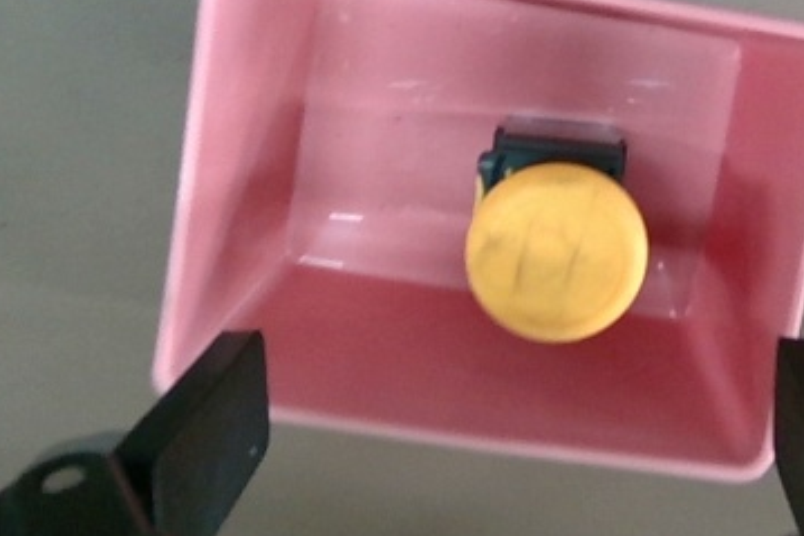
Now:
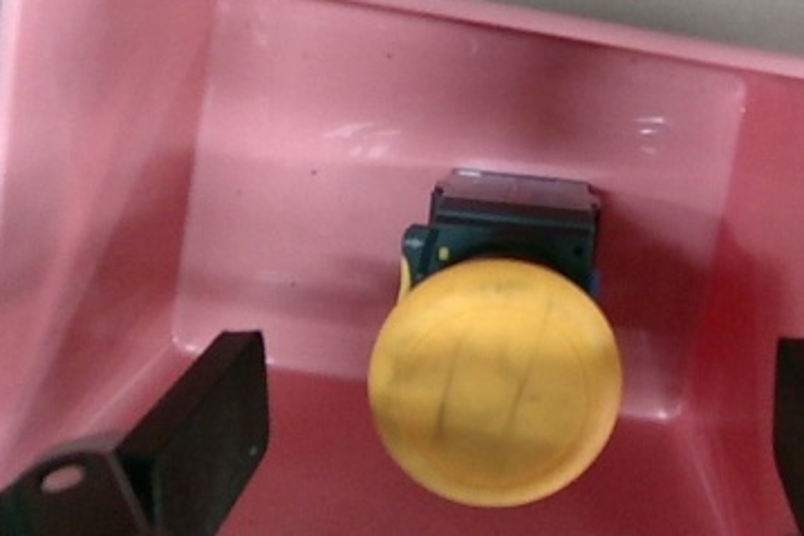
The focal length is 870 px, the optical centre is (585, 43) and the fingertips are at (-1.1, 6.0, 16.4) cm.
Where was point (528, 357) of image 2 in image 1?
[580, 231]
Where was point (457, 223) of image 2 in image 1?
[518, 150]
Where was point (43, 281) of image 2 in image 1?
[215, 204]
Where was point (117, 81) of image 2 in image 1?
[262, 46]
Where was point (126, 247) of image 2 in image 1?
[261, 178]
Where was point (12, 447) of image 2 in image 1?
[187, 333]
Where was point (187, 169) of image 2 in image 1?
[299, 116]
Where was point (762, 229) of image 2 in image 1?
[751, 162]
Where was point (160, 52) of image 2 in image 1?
[286, 23]
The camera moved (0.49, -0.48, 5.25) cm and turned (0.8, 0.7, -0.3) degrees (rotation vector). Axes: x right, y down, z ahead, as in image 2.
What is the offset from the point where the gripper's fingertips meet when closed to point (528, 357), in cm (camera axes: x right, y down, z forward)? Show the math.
Match in image 1: (580, 231)
Lens distortion: small
With the camera's turn undone = (580, 231) rotated by (-0.8, -0.7, 0.3) degrees = (568, 244)
Disparity in y = 244 - 357 = -113 px
Pixels from centre = 244 - 43 = 201 px
Depth = (focal length · move down - pixels from centre · move ahead) / disparity = (870 · (-0.48) - 201 · 5.25) / (-113) = (-417.6 - 1055.25) / (-113) = -1472.85 / (-113) = 13.0 cm
Right of the camera = (x - centre x) · depth / focal length = (528 - 585) · 13.0 / 870 = -0.9 cm
Down from the camera = (y - centre y) · depth / focal length = (357 - 43) · 13.0 / 870 = 4.7 cm
From the fingertips = (right, down, depth) - fingertips = (-0.9, 4.7, 13.0) - (-1.1, 6.0, 16.4) = (0.2, -1.3, -3.4) cm
Would closing now pinch that exact spot? maybe
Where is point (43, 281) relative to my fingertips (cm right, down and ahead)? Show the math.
Match in image 1: (215, 204)
Lens distortion: small
With the camera's turn undone = (215, 204) rotated by (-0.8, -0.7, 0.3) degrees = (200, 216)
Disparity in x = 200 - 43 = 157 px
Pixels from centre = 200 - 585 = -385 px
Depth = (focal length · move right - pixels from centre · move ahead) / disparity = (870 · 0.49 - (-385) · 5.25) / 157 = (426.3 - (-2021.25)) / 157 = 2447.55 / 157 = 15.6 cm
Right of the camera ≈ -9.9 cm
Down from the camera ≈ 4.3 cm
From the fingertips = (right, down, depth) - fingertips = (-9.9, 4.3, 15.6) - (-1.1, 6.0, 16.4) = (-8.8, -1.7, -0.8) cm
Would closing now pinch that exact spot? no
